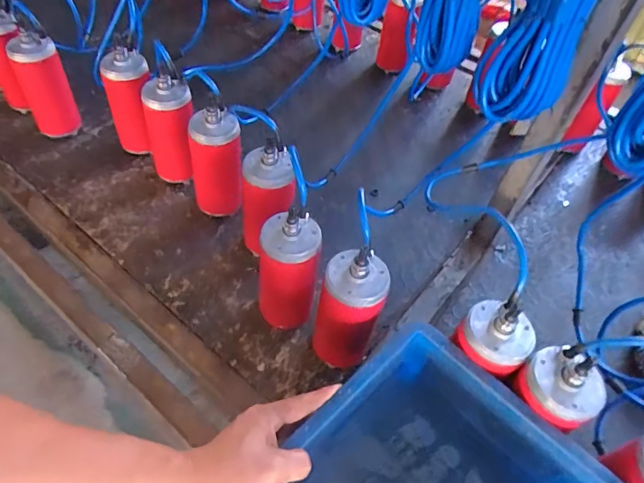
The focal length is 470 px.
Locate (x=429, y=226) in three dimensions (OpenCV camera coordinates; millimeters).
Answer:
(186, -25, 833)

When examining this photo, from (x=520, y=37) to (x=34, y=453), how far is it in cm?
53.4

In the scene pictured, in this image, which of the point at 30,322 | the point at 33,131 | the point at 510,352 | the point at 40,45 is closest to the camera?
the point at 510,352

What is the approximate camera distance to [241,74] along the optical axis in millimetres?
1026

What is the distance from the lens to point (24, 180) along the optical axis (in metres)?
0.79

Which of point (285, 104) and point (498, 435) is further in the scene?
point (285, 104)

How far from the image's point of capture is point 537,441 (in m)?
0.49

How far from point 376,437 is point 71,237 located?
1.797 ft

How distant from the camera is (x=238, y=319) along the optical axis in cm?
68.1

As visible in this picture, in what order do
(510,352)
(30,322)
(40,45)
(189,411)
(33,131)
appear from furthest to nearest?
(30,322)
(33,131)
(40,45)
(189,411)
(510,352)

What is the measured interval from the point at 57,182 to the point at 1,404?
0.54 metres

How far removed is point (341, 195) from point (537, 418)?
471mm

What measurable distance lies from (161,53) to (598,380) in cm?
68.8

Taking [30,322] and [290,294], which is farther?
[30,322]

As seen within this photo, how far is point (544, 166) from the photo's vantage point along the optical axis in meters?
0.95

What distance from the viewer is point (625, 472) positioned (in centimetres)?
48.1

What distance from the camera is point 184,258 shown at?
0.73 meters

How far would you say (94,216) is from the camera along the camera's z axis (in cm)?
77.1

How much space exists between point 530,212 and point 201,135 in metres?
0.59

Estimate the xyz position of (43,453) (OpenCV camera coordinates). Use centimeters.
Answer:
(-20.8, 15.9, 34.5)

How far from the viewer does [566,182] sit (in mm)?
932

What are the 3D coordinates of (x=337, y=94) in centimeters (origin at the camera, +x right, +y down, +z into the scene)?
(3.3, -31.9, 103.1)

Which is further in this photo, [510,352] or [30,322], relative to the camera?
[30,322]
